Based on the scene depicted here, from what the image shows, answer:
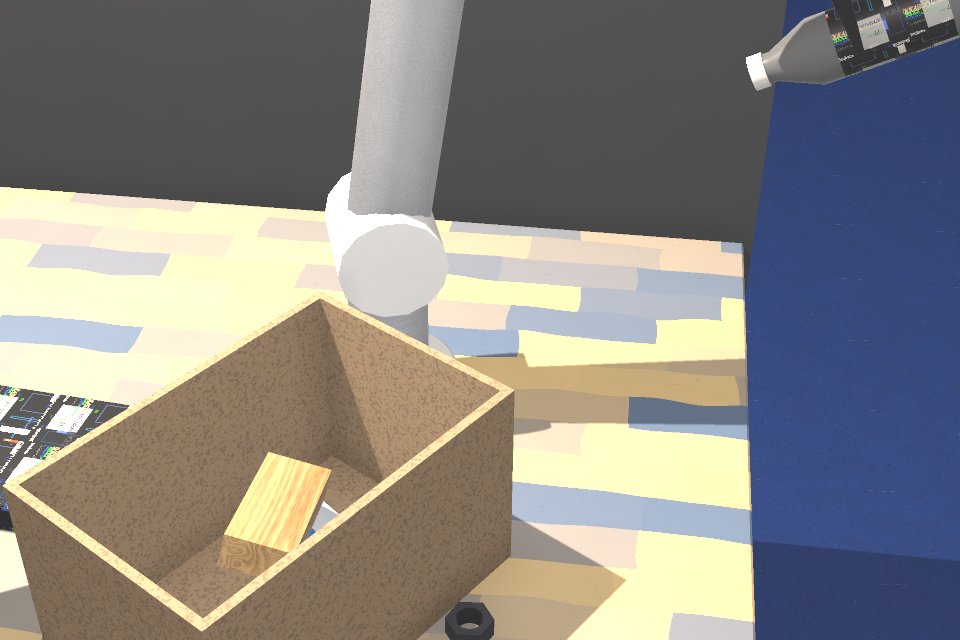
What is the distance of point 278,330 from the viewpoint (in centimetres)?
108.2

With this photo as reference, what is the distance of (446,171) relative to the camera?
4.892 feet

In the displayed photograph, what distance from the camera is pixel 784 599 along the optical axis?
7.413 ft

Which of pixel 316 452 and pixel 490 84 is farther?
pixel 490 84

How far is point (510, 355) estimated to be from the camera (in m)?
1.328

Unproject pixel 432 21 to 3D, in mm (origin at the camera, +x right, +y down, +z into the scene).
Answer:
(-36, -224, 1040)

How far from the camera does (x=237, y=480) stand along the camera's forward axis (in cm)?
111.3

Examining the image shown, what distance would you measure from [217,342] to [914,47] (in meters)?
0.690

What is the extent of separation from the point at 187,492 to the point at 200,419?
6.3 centimetres

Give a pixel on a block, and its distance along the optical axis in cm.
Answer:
[274, 514], 96.3 cm

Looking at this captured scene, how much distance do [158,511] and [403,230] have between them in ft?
0.960

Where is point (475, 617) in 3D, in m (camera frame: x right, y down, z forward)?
(-0.003, 0.225, 1.049)

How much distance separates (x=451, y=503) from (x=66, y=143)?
2.509 ft

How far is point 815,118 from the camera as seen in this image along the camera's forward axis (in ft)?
11.918

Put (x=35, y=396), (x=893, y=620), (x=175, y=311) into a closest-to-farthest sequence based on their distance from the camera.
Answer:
(x=35, y=396)
(x=175, y=311)
(x=893, y=620)

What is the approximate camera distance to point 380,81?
1.071 m

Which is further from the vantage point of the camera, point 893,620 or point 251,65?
point 893,620

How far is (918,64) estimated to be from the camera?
12.799 feet
